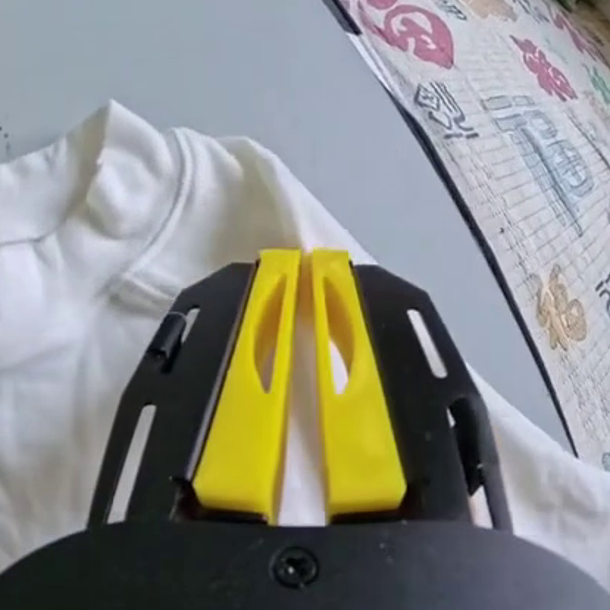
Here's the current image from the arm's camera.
> Is the spot at pixel column 232, row 290 nearer than 30 cm to the camera or not?
Yes
> camera to the spot at pixel column 68, row 462 distance pls
I need it in cm. No need to be exact. Reply in plain English.
In camera coordinates, the spot at pixel column 68, row 462 has a depth of 20 cm.
> How far does the spot at pixel column 600, row 25 lie from the point of view of this shot, in cm? No need to be exact. Reply in plain English.
The distance between the lens and the spot at pixel column 600, row 25 is 99 cm.
> How far away from the viewer does the spot at pixel column 0, row 255 sit, in cm? No need to be exact. Reply in plain English.
The spot at pixel column 0, row 255 appears at a camera distance of 20 cm.
